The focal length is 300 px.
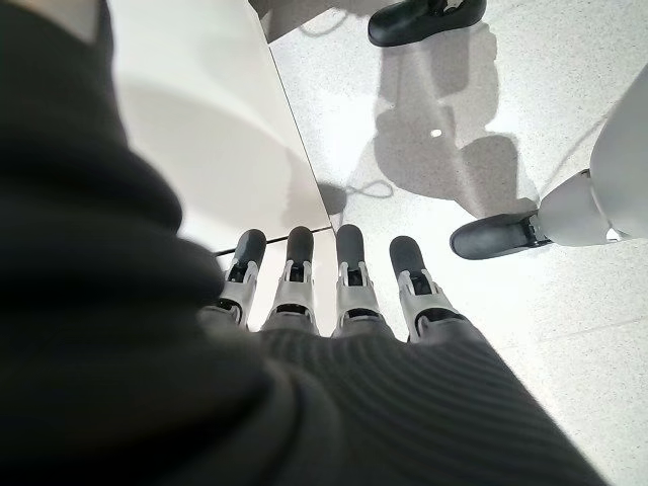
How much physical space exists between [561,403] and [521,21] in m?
0.59

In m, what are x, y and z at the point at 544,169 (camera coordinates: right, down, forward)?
(0.368, -0.114, 0.444)

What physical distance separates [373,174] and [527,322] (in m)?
0.34

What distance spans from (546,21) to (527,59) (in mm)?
60

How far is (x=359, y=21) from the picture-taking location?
0.51m

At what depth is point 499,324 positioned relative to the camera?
18.72 inches

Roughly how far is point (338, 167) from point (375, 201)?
89mm

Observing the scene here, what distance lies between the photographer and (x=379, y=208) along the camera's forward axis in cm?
51.6

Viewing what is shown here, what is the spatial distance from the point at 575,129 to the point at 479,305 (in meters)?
0.29

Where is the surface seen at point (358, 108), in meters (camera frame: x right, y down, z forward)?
(0.105, -0.236, 0.515)

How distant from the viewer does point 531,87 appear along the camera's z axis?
17.45 inches

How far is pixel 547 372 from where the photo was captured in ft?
1.51

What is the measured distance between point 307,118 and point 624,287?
0.55 m

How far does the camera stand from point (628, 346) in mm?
426

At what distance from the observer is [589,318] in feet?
1.44

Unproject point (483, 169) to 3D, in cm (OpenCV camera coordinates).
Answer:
(29.1, -12.0, 46.8)

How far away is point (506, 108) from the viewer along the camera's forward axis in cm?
45.4

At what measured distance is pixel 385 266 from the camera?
520mm
